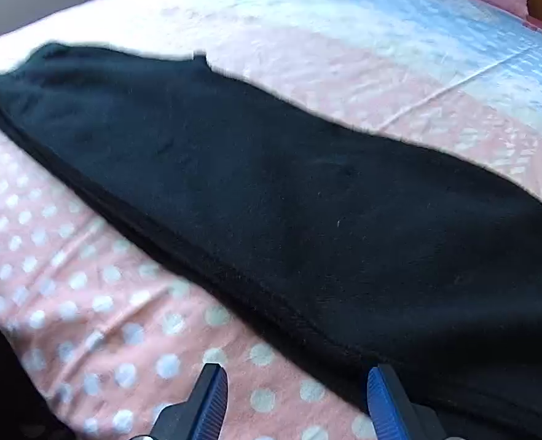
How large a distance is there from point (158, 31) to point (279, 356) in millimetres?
453

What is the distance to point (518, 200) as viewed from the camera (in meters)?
0.184

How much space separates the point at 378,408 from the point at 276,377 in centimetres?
5.0

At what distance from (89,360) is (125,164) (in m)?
0.125

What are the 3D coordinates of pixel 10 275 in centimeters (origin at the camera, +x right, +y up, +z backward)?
(-14.3, -2.4, -16.9)

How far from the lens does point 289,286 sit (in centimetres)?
15.8

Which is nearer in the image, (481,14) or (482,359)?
(482,359)

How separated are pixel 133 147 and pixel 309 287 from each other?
0.152 meters

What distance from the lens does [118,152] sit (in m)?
0.231

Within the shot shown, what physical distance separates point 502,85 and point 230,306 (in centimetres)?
45.6

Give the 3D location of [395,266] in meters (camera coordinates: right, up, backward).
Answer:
(0.056, -0.020, -0.163)

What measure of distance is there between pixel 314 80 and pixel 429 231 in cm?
20.8

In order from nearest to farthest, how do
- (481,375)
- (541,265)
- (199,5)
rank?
(481,375) → (541,265) → (199,5)

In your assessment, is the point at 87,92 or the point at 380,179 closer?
the point at 380,179

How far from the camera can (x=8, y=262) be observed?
175mm

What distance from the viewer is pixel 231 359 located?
14.0cm

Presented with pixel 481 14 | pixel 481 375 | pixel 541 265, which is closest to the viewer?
pixel 481 375

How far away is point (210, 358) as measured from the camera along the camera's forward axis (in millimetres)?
139

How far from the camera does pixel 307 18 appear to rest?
48.9cm

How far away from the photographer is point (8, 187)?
21.9cm

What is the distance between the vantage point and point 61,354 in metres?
0.140

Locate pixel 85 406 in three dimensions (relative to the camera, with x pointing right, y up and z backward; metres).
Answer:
(-0.076, -0.072, -0.125)

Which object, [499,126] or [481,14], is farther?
[481,14]
